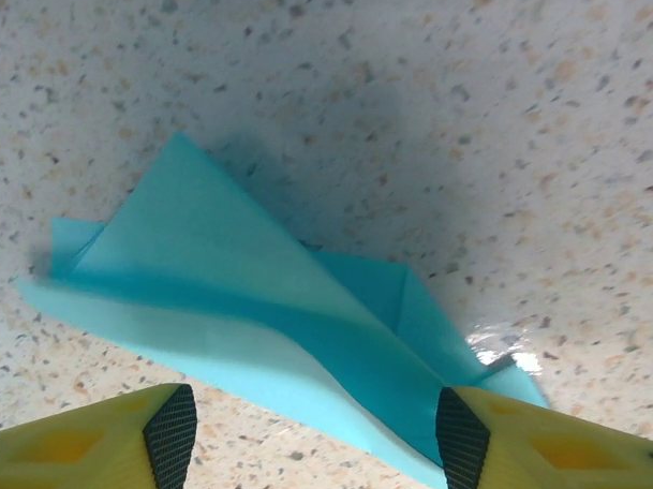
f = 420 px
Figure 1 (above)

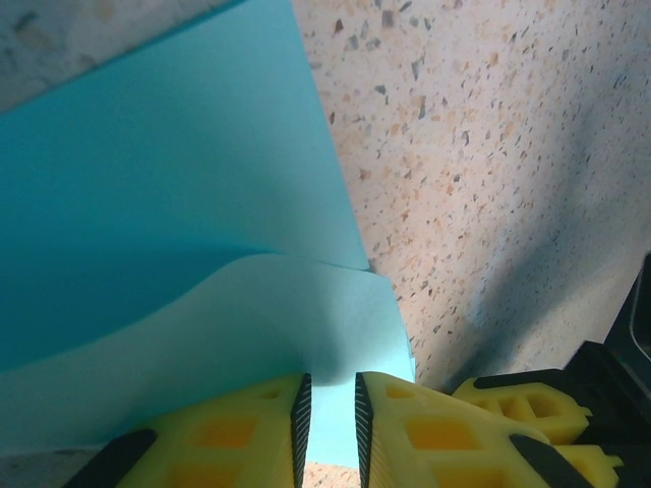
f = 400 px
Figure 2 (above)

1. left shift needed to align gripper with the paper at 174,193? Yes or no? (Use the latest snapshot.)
yes
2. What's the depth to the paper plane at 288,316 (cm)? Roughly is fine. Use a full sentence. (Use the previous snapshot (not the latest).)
From where the picture was taken, the paper plane at 288,316 is about 11 cm away.
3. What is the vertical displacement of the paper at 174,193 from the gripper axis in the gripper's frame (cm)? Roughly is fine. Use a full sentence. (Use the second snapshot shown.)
In the gripper's frame, the paper at 174,193 sits relative to its pointing line, up or down, at 5 cm up.
